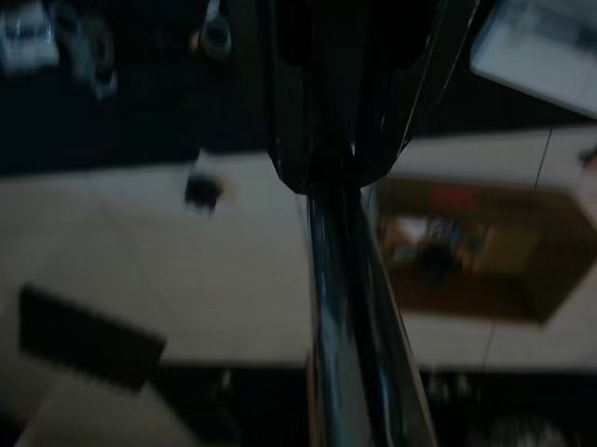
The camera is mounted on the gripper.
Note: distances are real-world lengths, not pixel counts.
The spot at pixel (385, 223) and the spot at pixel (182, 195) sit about 448 millimeters from each other.
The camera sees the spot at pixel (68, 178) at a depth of 824 millimeters.
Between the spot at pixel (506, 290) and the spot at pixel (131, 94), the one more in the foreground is the spot at pixel (131, 94).
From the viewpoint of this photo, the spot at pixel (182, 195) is 820 millimeters away.
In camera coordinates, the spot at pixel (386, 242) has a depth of 828 millimeters.
